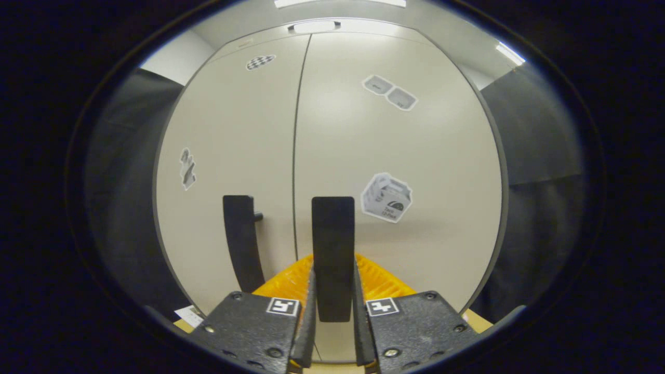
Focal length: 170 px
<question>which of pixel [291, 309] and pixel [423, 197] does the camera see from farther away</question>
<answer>Pixel [423, 197] lies farther out.</answer>
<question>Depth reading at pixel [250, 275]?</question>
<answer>About 0.116 meters from the camera.</answer>
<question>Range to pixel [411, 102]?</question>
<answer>Estimated at 0.146 meters.</answer>
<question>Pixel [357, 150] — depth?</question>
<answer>I'd estimate 0.149 meters.</answer>
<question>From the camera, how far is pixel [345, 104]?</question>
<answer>0.150 meters or so.</answer>
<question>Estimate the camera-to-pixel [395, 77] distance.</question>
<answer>It's about 0.148 meters away.</answer>
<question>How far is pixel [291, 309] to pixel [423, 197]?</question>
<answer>It comes to 0.149 meters.</answer>
